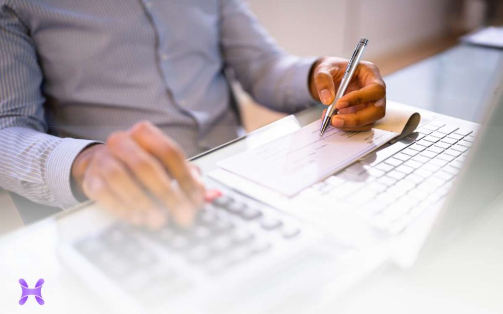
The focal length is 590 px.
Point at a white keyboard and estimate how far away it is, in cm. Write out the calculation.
Pixel: (400, 177)
Opposite edges: (326, 203), (474, 140)
Size in the image = sqrt((474 - 326)^2 + (203 - 140)^2) = 161 px
Actual size ≈ 17.8 cm
Depth = focal length * actual size / size in the image = 590 * 17.8 / 161 = 65.2 cm
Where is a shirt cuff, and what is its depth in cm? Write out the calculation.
Pixel: (64, 169)
Opposite edges: (57, 202), (70, 138)
Size in the image = sqrt((70 - 57)^2 + (202 - 138)^2) = 65 px
Actual size ≈ 7.9 cm
Depth = focal length * actual size / size in the image = 590 * 7.9 / 65 = 71.7 cm
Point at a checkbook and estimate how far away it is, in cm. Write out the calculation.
Pixel: (314, 152)
Opposite edges: (216, 178), (420, 119)
Size in the image = sqrt((420 - 216)^2 + (178 - 119)^2) = 212 px
Actual size ≈ 25.4 cm
Depth = focal length * actual size / size in the image = 590 * 25.4 / 212 = 70.7 cm
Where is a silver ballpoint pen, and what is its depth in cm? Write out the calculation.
Pixel: (343, 83)
Opposite edges: (319, 137), (364, 38)
Size in the image = sqrt((364 - 319)^2 + (137 - 38)^2) = 109 px
Actual size ≈ 14.3 cm
Depth = focal length * actual size / size in the image = 590 * 14.3 / 109 = 77.4 cm
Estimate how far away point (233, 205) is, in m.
0.605
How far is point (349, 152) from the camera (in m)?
0.706
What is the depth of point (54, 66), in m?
0.896
